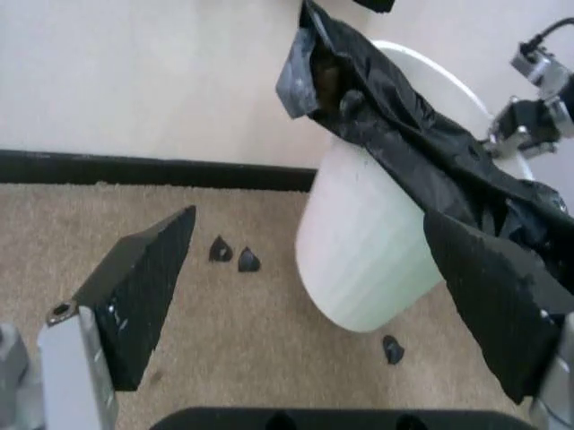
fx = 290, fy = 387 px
point-to-point distance the black baseboard at pixel x=134, y=168–the spot at pixel x=274, y=60:
13 inches
the black baseboard at pixel x=134, y=168 depth estimate:
23 inches
the spot at pixel x=274, y=60 camera depth:
21 inches
